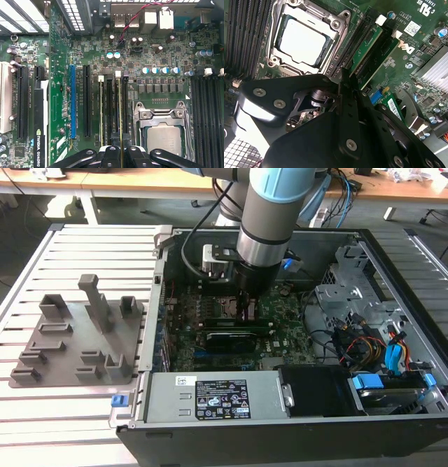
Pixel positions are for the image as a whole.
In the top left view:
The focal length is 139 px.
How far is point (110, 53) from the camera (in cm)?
17.9
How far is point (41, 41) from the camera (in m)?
0.185
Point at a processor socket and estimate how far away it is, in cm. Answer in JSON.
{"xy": [164, 138], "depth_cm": 17.5}
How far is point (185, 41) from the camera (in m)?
0.192
